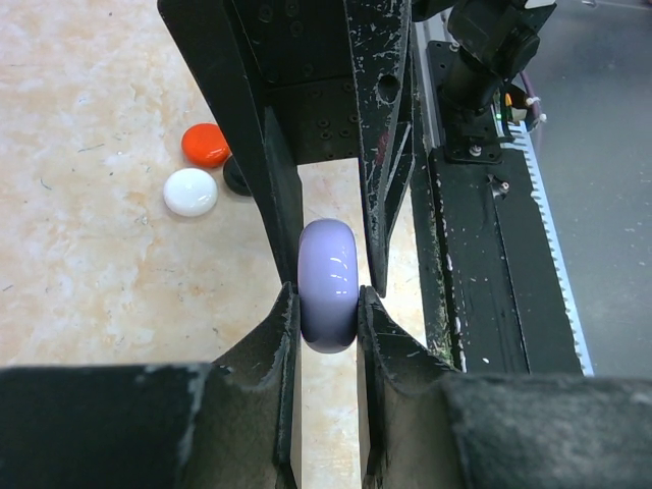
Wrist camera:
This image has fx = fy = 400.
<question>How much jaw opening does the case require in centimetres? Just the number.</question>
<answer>2.0</answer>
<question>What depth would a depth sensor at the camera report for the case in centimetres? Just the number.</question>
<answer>12.5</answer>
